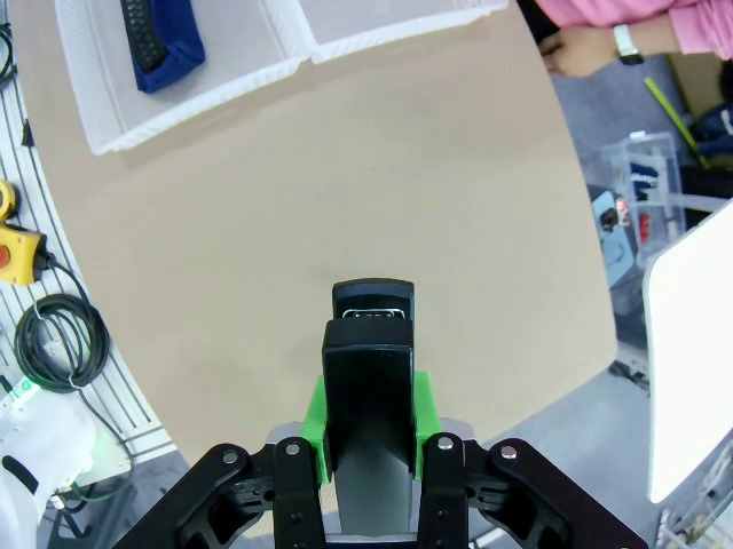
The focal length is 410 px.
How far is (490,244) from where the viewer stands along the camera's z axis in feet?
1.521

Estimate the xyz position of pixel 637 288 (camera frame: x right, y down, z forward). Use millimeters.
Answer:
(1182, 28, 1552)

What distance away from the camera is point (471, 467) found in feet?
0.316

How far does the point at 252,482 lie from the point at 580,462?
212.8 centimetres

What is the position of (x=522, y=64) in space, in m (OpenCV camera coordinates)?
(0.188, -0.262, 0.429)

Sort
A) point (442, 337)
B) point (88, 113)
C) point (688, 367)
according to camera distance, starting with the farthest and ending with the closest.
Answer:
point (688, 367) → point (442, 337) → point (88, 113)

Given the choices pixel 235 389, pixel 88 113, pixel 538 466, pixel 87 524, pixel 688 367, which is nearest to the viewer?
pixel 538 466

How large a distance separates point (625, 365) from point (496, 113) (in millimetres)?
1703

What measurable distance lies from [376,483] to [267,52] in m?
0.407

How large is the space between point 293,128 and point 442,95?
16.6 centimetres

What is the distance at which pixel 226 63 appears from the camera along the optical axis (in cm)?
36.9

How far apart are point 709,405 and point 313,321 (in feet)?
2.790

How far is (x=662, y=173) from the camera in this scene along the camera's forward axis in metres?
1.430

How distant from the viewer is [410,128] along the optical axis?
16.58 inches

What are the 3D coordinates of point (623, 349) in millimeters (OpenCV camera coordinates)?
(1151, 301, 1603)

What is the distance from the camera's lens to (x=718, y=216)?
0.556m

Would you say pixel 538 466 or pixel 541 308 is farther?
pixel 541 308

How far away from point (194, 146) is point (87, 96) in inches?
4.94

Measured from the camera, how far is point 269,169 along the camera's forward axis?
403 mm

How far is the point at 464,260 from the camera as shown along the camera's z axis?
46.1 centimetres

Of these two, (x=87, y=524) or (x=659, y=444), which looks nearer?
(x=659, y=444)

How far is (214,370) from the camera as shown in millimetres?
430

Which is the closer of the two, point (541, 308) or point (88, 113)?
point (88, 113)
